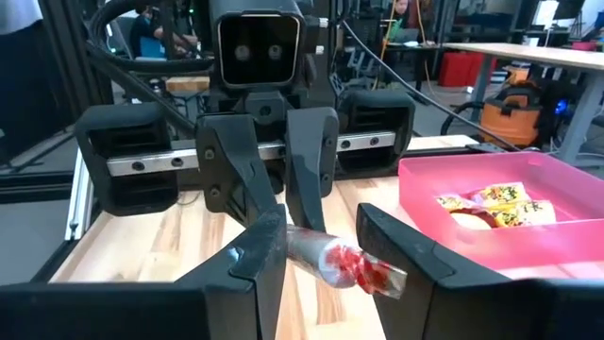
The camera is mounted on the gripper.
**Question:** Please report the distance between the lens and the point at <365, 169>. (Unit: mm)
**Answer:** 217 millimeters

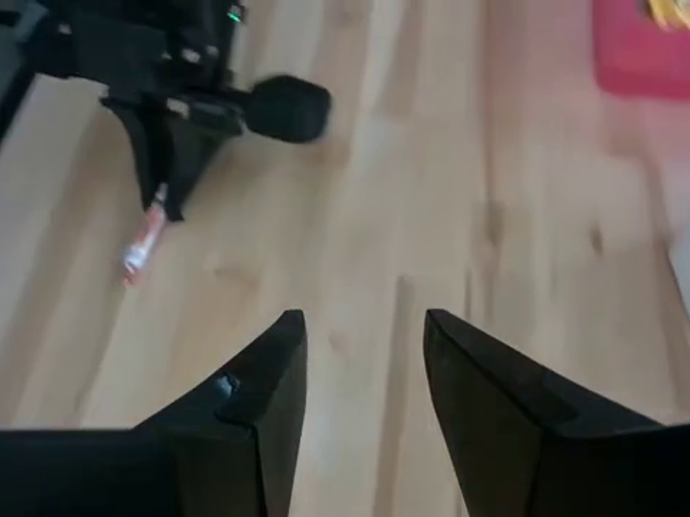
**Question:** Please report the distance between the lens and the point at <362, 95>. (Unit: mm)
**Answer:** 363 millimeters

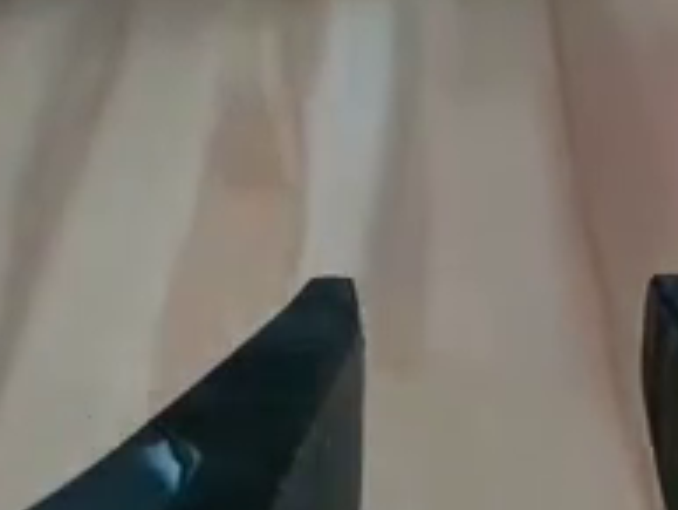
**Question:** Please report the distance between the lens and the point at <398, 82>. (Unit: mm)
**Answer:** 466 millimeters

